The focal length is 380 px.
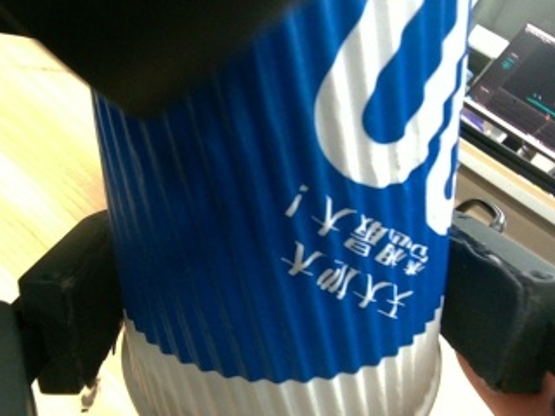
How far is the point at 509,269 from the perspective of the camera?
0.239 feet

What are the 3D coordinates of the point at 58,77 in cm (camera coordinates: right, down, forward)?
(-22.6, -13.5, 36.7)

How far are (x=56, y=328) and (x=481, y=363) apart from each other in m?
0.080

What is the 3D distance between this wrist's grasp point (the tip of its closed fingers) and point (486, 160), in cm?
147.5

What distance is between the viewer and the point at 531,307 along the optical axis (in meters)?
0.070

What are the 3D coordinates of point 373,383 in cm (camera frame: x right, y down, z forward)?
(1.6, 3.0, 6.5)

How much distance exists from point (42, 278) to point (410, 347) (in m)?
0.064

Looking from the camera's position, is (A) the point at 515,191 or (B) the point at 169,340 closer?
(B) the point at 169,340

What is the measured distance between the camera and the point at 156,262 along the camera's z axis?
57 millimetres

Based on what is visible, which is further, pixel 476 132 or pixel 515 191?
pixel 515 191

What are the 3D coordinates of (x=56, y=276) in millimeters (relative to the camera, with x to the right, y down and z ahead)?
(-38, 12, 61)

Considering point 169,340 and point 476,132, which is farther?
point 476,132

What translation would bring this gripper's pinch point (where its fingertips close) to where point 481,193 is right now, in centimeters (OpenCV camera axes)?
(74.5, -6.2, 134.2)

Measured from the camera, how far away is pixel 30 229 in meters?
0.201

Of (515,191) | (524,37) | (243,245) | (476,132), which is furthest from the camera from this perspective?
(524,37)

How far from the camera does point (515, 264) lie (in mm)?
74

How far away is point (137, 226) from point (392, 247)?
0.128 ft

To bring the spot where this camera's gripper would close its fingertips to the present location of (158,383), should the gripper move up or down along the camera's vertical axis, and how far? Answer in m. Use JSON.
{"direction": "down", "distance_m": 0.024}

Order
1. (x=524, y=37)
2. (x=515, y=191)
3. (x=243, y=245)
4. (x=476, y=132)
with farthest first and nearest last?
(x=524, y=37) → (x=515, y=191) → (x=476, y=132) → (x=243, y=245)

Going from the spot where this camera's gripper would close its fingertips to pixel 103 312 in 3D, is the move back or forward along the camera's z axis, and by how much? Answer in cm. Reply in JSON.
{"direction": "back", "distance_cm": 4.1}

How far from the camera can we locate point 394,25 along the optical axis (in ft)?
0.154

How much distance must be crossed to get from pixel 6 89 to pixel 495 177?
4.842 feet

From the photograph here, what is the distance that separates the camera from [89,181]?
0.262 meters

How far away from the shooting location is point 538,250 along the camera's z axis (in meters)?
1.428

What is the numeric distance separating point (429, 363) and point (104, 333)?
6.3cm

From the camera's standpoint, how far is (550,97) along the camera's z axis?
160.1 centimetres
